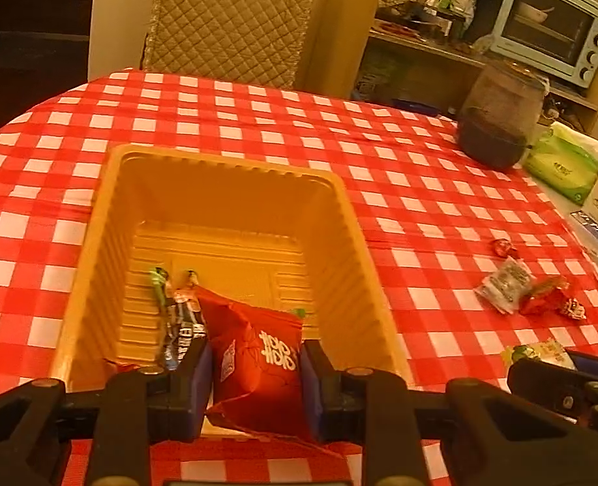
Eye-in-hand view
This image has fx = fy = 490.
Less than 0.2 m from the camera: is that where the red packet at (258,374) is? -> Yes.
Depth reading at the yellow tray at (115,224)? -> 0.361 m.
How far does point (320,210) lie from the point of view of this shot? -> 0.463 m.
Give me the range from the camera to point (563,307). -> 0.496 m.
